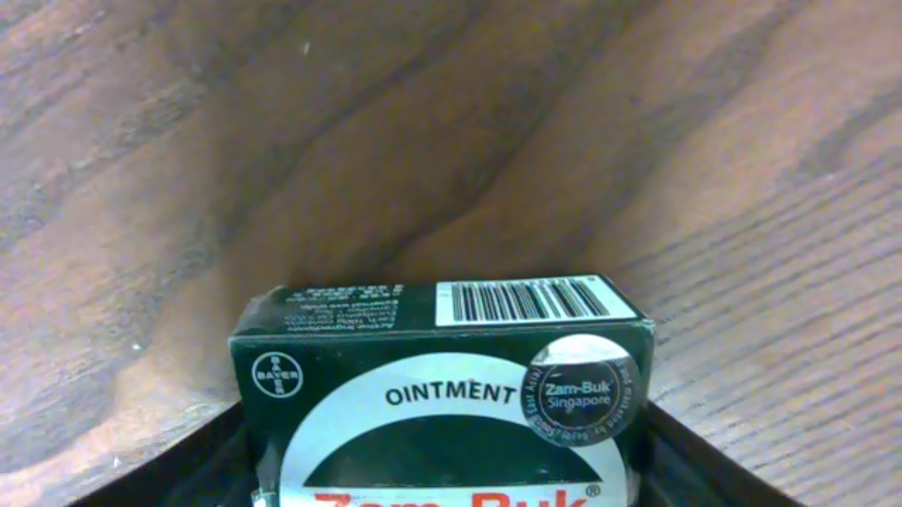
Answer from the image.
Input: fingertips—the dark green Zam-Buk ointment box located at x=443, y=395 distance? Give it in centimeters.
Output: 3.0
